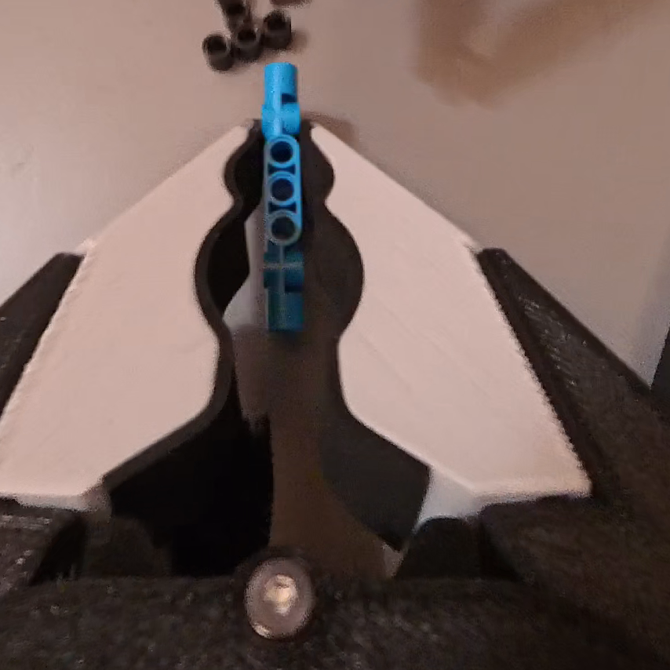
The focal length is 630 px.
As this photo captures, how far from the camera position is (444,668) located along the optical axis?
0.183 ft

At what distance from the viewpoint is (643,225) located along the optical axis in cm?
15.6

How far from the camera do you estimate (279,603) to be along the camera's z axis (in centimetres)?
5.9

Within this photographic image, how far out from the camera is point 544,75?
155 mm

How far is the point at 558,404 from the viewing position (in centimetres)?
7.8

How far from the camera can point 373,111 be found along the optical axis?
153mm

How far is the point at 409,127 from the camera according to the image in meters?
0.15

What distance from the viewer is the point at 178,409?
0.242 ft

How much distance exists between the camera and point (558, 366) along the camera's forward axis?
0.269ft
